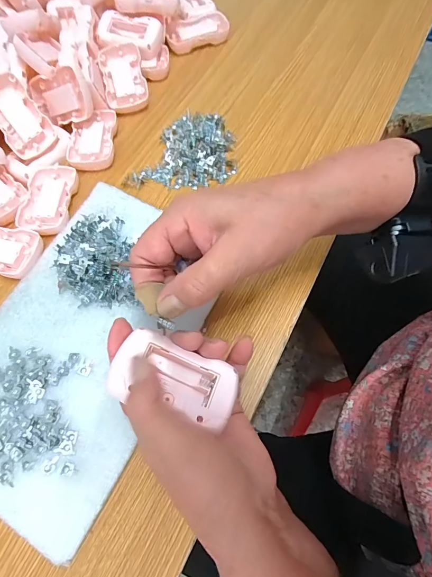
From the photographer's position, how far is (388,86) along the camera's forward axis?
446 millimetres

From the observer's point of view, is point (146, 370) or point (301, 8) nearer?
point (146, 370)

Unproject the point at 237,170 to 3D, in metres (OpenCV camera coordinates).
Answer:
(0.023, -0.134, 0.386)

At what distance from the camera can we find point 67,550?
8.39 inches

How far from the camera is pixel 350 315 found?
56.8cm

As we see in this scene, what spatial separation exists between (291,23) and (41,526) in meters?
0.726

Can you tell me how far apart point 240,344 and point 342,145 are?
30.6 cm

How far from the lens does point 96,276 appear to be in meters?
0.298

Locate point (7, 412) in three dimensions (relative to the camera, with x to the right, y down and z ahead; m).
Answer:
(-0.178, 0.105, 0.254)

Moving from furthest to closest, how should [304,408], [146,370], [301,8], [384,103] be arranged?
[304,408] → [301,8] → [384,103] → [146,370]

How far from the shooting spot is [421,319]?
0.409 m

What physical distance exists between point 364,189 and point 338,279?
1.227ft

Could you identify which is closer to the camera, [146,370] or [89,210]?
[146,370]

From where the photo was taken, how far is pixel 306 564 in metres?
0.183

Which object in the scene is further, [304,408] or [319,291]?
[304,408]

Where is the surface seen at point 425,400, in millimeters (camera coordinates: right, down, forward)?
(173, 94, 274)

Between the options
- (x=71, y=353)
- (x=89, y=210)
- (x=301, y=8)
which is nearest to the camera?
(x=71, y=353)

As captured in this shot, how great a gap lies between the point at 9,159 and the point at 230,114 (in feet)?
0.913

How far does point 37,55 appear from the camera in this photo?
1.285 ft

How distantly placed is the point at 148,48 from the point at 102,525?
0.552 meters

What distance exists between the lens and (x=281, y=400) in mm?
987

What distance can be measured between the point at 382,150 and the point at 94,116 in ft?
1.155

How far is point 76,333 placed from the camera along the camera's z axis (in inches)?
11.31
